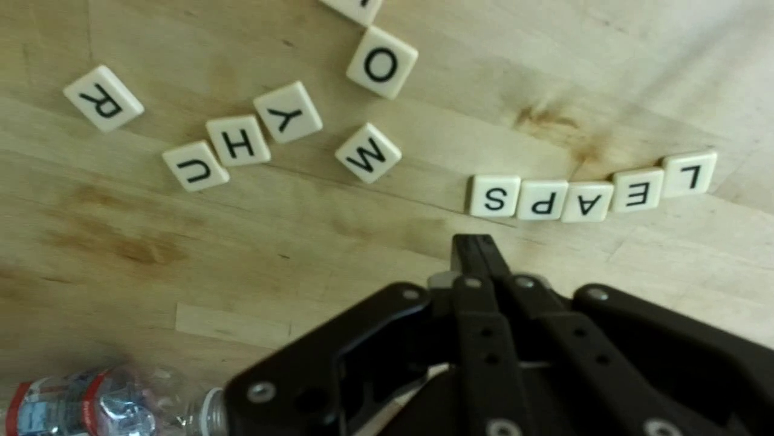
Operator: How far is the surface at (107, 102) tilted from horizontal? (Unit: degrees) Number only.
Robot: 1
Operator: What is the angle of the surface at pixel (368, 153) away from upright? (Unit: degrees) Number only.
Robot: 88
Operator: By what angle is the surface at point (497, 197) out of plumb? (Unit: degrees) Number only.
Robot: 86
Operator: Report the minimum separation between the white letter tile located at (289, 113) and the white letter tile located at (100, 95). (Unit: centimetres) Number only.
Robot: 3.9
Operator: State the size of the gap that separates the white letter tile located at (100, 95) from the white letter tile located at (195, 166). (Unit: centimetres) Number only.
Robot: 1.6
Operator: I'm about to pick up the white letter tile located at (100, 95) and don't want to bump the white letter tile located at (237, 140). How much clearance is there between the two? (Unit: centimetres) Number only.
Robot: 2.1
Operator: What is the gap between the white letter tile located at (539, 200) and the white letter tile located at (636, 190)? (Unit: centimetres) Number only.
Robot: 1.8
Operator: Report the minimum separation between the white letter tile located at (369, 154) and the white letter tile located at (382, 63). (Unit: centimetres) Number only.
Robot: 1.3
